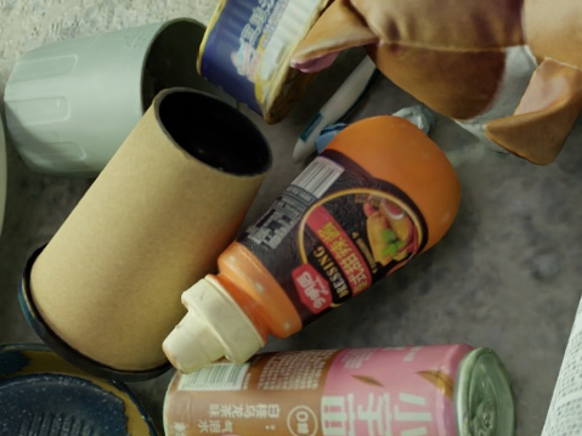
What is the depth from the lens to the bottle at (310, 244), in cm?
50.0
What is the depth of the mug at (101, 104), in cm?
61.5
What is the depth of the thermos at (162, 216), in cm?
53.9
